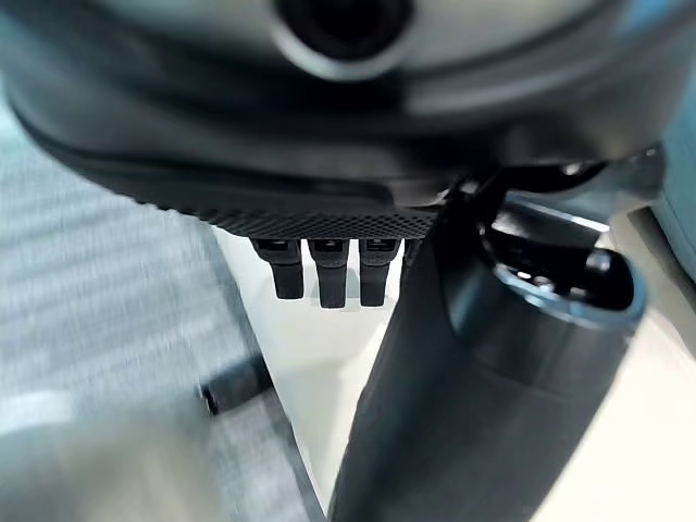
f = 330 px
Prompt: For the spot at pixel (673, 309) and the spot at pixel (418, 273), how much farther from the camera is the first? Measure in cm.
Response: about 21.9 cm

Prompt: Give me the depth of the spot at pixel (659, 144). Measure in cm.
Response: about 6.4 cm

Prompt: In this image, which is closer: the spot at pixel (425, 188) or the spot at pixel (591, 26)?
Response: the spot at pixel (591, 26)

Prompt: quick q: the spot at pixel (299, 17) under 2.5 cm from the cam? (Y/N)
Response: N

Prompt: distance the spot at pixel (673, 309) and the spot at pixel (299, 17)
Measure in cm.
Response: about 38.9 cm

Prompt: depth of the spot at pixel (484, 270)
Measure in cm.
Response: about 6.4 cm

